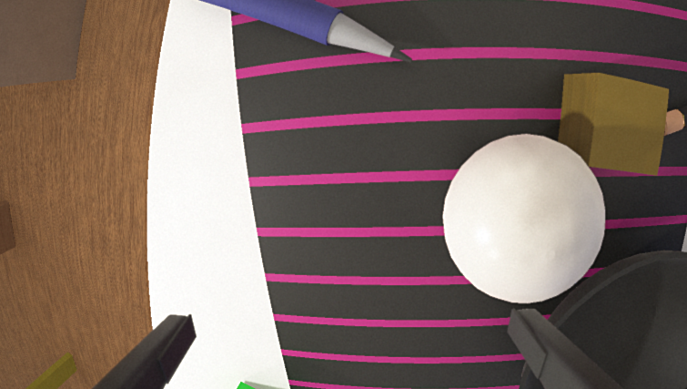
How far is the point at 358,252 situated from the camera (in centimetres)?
18.9

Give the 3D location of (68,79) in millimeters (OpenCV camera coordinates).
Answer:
(-1029, -427, 1052)

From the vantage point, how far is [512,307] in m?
0.181

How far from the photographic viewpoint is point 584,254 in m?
0.103

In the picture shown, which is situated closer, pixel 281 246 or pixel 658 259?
pixel 658 259

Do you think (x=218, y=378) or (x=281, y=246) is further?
(x=218, y=378)

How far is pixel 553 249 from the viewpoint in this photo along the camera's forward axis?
101mm

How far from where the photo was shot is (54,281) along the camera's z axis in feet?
4.803

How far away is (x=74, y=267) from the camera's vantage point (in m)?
1.376

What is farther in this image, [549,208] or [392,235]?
[392,235]

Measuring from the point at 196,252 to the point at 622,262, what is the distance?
0.233 metres

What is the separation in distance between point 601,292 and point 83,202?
1.624 meters

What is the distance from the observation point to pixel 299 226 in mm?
191

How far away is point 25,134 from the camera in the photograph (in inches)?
48.56

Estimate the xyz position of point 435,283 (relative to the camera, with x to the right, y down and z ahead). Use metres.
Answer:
(0.049, 0.047, 0.185)

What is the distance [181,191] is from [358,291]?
0.387 feet

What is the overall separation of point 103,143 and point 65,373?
1.568 meters
